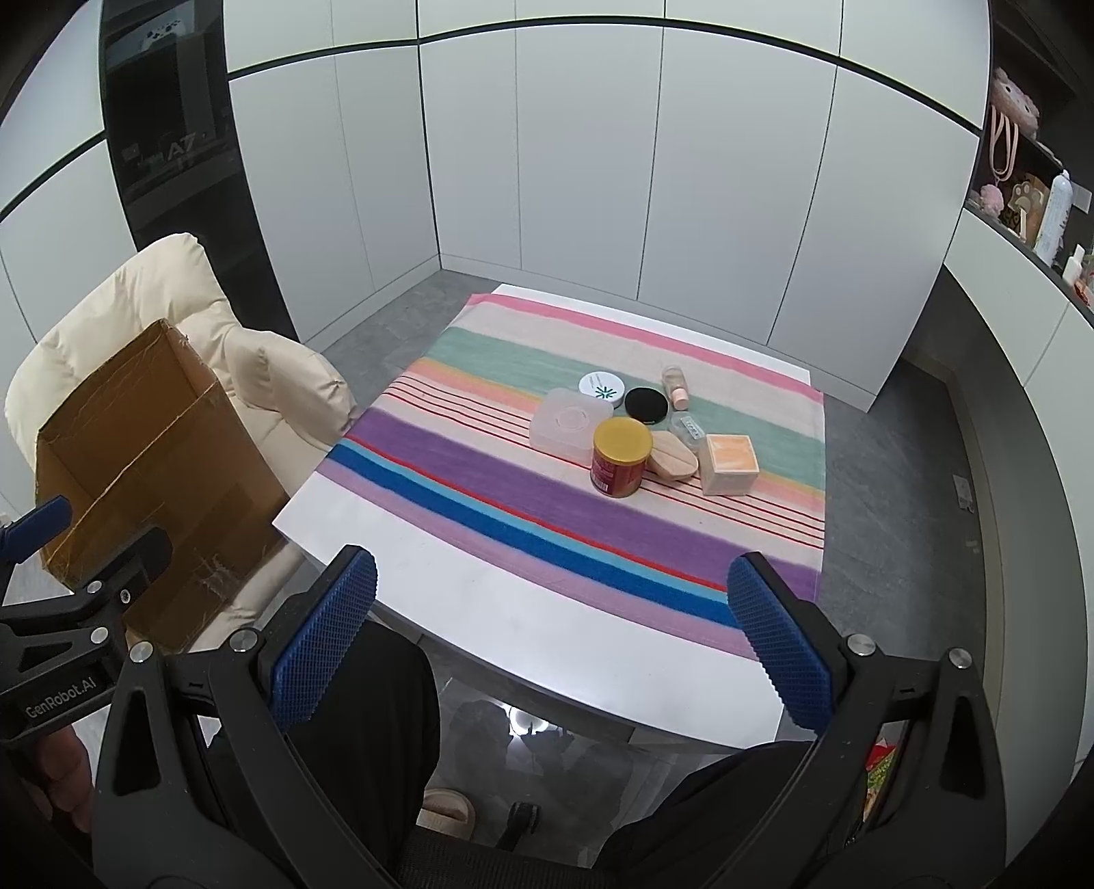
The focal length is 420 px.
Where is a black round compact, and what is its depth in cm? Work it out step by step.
Pixel: (644, 403)
Edge pixels: (624, 406), (668, 406)
Apparent size = 668 - 624 = 44 px
Real size ≈ 5.5 cm
Depth = focal length × real size / apparent size = 420 × 5.5 / 44 = 52.5 cm
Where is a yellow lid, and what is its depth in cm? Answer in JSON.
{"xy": [618, 455], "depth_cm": 38.3}
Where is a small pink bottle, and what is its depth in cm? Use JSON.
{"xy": [676, 384], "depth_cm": 51.0}
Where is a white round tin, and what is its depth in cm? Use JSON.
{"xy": [602, 384], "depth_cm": 51.4}
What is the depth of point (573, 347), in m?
0.589
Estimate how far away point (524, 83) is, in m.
0.997
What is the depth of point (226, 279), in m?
0.892
